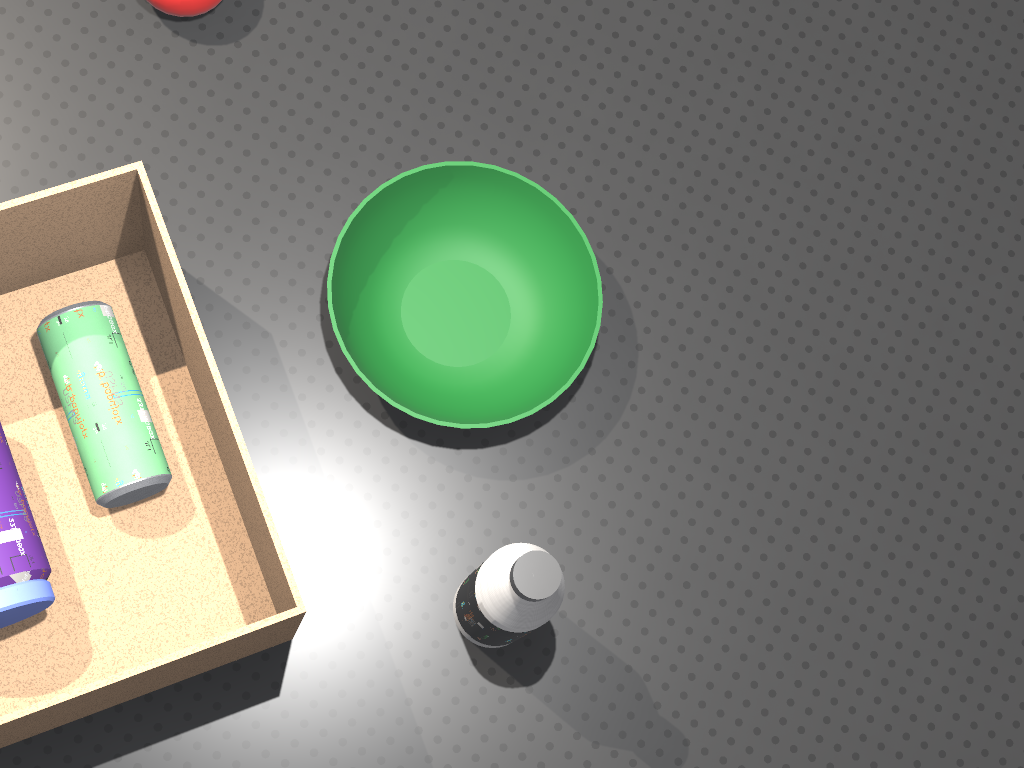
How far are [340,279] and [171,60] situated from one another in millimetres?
218

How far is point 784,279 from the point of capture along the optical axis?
1377 mm

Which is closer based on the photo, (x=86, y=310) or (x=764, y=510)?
(x=86, y=310)

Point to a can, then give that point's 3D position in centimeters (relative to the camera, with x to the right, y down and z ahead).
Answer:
[103,404], at (-27.2, 1.4, 121.4)

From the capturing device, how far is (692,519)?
1.321 meters

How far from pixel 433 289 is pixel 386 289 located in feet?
0.114

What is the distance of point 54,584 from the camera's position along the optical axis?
123.4 cm

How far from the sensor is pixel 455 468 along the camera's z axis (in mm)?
1301

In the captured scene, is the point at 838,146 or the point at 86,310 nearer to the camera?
the point at 86,310

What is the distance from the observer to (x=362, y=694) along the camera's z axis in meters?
1.253

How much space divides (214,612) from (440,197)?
33.5 cm

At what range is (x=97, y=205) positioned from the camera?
3.850 ft

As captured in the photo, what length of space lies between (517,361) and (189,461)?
24.4 centimetres

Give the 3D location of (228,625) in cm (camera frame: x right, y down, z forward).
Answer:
(-19.4, 16.5, 124.6)

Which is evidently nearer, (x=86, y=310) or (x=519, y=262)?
(x=86, y=310)

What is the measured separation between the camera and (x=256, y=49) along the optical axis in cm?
135.0

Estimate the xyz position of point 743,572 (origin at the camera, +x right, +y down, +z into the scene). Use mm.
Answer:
(167, 136, 1319)

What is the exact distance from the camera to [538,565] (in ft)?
3.649
